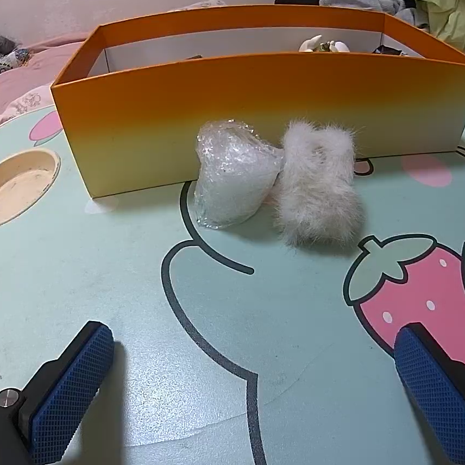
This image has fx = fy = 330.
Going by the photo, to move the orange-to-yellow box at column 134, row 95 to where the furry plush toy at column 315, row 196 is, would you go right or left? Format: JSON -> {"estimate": "right"}
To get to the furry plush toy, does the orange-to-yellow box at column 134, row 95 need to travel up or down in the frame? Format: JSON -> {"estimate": "down"}
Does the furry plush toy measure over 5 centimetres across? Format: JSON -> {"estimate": false}
